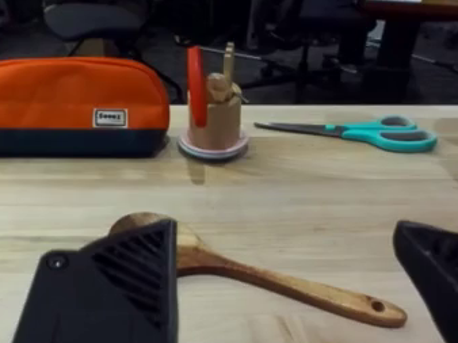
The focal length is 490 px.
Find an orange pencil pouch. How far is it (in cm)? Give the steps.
Position in the image: (65, 107)
Opposite edges: (58, 58), (58, 155)
Apparent size = 155 - 58 = 97 px
Real size ~ 10.4 cm
Depth = focal length * real size / apparent size = 490 * 10.4 / 97 = 52.5 cm
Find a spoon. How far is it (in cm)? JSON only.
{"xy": [358, 307], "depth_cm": 36.7}
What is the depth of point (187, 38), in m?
3.623
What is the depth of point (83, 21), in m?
2.422
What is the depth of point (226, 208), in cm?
48.2
